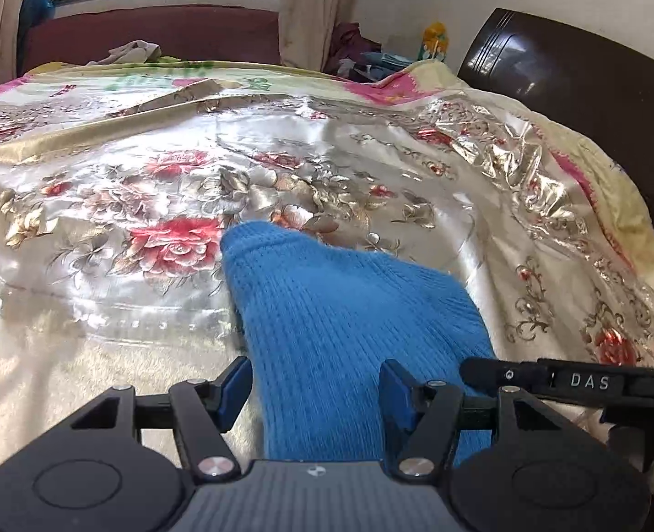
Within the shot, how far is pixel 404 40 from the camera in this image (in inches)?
66.37

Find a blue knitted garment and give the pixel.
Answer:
(342, 320)

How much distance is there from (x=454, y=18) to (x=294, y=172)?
5.467ft

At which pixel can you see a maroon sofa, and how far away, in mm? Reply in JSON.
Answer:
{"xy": [154, 36], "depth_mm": 1370}

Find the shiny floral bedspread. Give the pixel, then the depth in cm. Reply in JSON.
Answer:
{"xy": [131, 206], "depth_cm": 29.9}

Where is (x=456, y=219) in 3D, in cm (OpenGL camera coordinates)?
(16.5, 6.1, -41.2)

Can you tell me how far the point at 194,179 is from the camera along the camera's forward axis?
355mm

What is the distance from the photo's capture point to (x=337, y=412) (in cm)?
14.1

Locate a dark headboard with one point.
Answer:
[589, 105]

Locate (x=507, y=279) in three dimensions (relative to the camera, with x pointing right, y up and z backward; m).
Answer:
(0.209, -0.013, -0.353)

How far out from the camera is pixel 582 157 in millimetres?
593

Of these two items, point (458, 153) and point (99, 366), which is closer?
point (99, 366)

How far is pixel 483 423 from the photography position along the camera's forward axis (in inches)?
3.40

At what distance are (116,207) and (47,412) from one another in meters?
0.219

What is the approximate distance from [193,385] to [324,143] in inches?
19.71

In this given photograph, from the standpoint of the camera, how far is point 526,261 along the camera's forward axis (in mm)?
413

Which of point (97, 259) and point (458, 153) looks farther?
point (458, 153)

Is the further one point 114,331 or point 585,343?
point 585,343

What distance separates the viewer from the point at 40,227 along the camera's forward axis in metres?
0.241

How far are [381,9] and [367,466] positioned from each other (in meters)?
2.351

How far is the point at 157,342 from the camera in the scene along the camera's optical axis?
19.8cm
